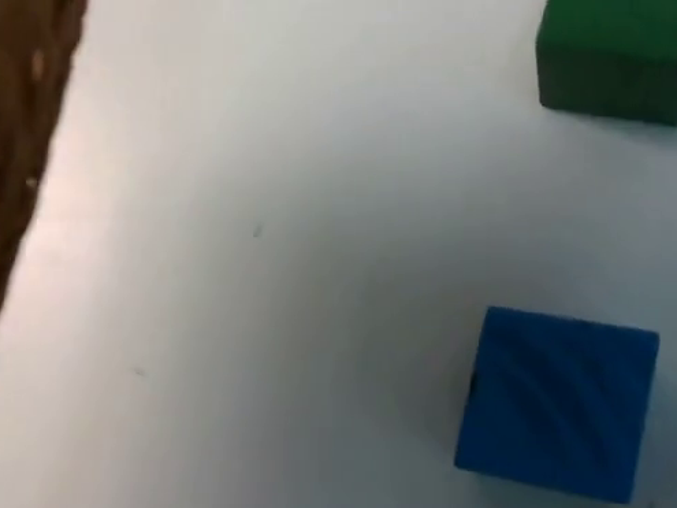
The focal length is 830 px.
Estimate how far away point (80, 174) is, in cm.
35.6
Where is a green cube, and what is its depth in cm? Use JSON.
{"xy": [627, 54], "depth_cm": 25.6}
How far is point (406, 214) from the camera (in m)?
0.31
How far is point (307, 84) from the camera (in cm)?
33.6
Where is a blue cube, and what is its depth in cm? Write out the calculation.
Location: (558, 403)
Edges: (469, 387), (644, 419)
Apparent span = sqrt((644 - 469)**2 + (419 - 387)**2) = 178 px
Actual span ~ 4.8 cm
Depth = focal length * actual span / apparent span = 830 * 4.8 / 178 = 22.4 cm
